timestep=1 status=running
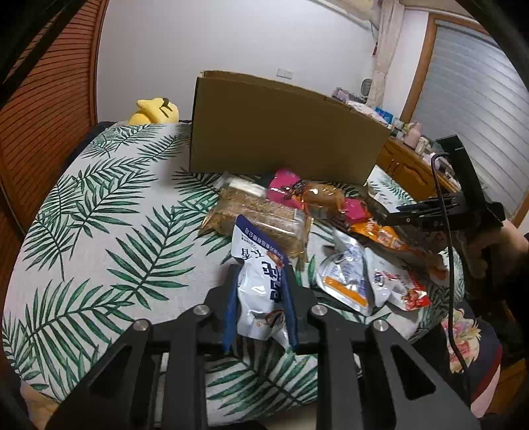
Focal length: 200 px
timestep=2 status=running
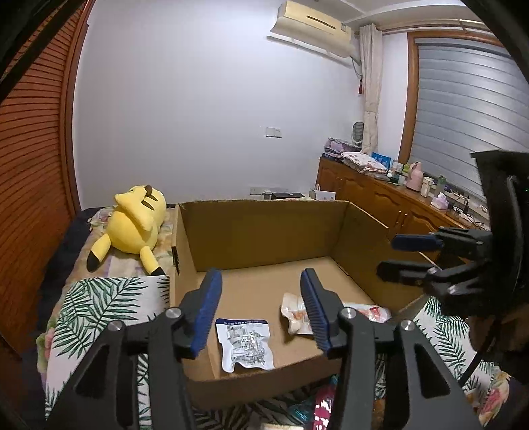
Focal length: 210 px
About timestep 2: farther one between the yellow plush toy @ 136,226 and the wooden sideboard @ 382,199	the wooden sideboard
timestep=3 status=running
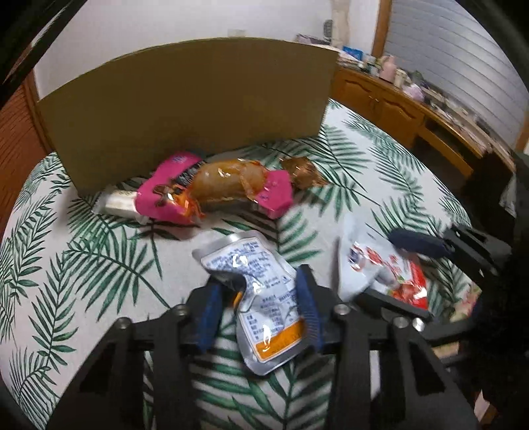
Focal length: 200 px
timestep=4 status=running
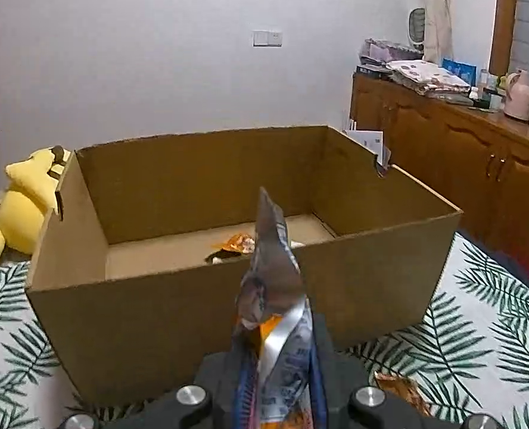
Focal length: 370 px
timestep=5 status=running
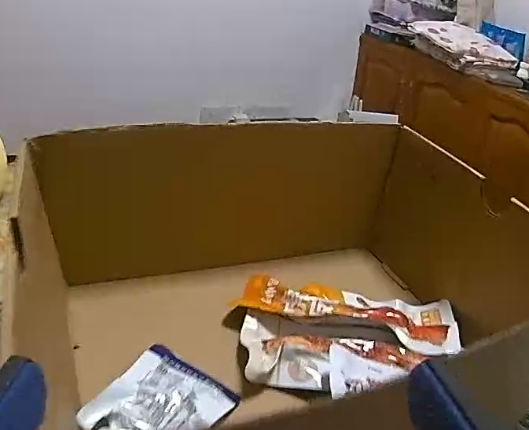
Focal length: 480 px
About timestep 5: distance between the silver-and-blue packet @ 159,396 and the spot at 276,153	20 cm
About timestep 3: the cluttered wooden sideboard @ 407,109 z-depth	88 cm
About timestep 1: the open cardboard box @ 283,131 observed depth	23 cm
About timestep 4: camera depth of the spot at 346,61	212 cm
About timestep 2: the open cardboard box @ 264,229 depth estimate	33 cm
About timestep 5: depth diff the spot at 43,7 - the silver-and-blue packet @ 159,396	130 cm
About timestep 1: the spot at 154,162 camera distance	24 cm
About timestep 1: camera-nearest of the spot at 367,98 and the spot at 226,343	the spot at 226,343
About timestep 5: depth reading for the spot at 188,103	201 cm
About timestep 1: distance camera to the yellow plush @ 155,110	71 cm
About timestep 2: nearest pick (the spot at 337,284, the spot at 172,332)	the spot at 172,332
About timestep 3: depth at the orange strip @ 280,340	9 cm
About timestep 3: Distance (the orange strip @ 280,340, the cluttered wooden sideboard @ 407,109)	140 cm
